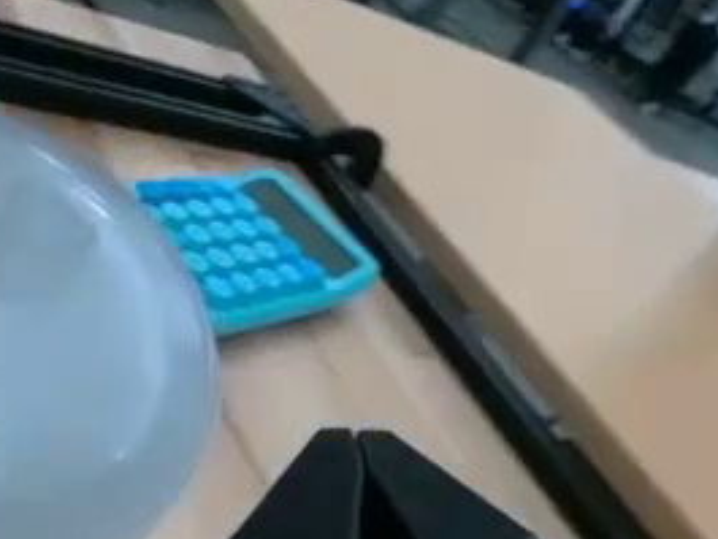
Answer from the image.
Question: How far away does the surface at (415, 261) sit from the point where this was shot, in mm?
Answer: 597 mm.

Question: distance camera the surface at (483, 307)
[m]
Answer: The surface at (483, 307) sits about 0.623 m away.

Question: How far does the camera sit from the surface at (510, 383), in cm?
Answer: Its depth is about 52.8 cm.

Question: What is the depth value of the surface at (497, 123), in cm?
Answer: Close to 99.7 cm.

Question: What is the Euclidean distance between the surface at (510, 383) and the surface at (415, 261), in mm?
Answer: approx 113 mm

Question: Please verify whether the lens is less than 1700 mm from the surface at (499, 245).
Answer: yes

